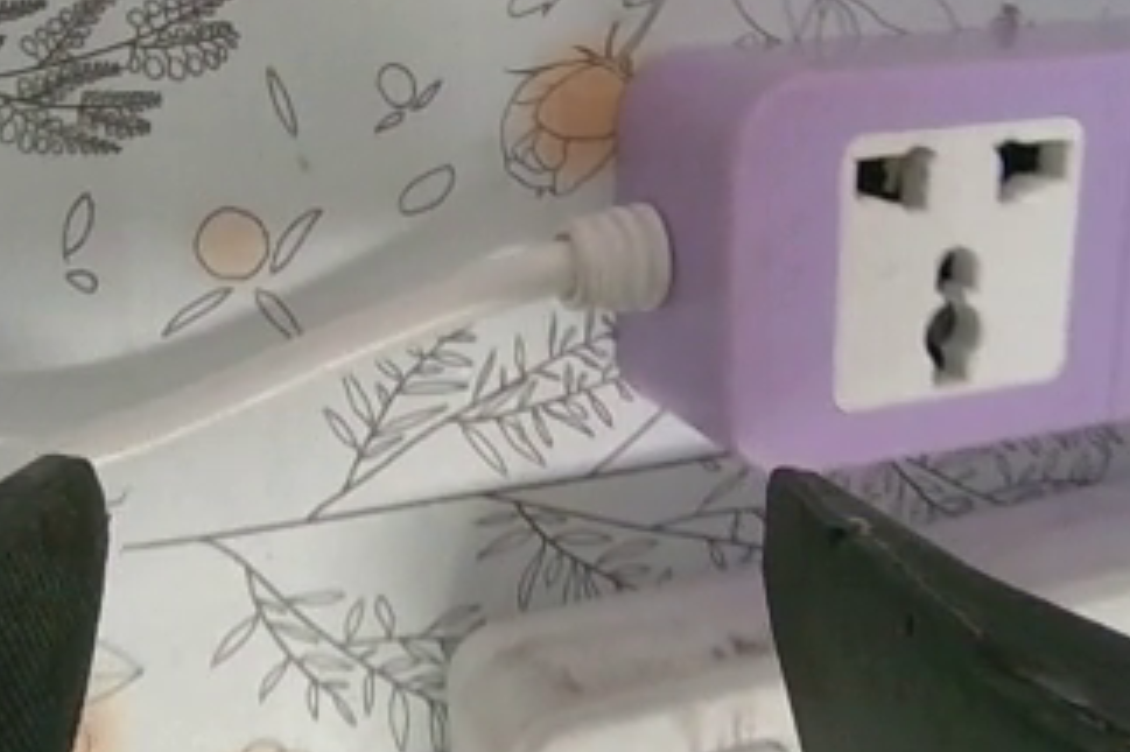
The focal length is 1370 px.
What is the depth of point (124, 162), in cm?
16.5
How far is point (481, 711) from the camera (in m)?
0.177
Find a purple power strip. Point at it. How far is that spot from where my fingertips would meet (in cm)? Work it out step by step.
Where the fingertips would meet: pixel (428, 490), depth: about 14.9 cm
Purple power strip: pixel (1061, 225), depth: about 16.7 cm
Ahead = object depth - fingertip depth = 16.7 - 14.9 = 1.8 cm
Right of the fingertips: about 7.8 cm
Down from the fingertips: about -3.0 cm
Total distance = sqrt(ahead^2 + right^2 + down^2) = sqrt(1.8^2 + 7.8^2 + (-3.0)^2) = 8.5 cm
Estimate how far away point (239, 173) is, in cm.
16.9
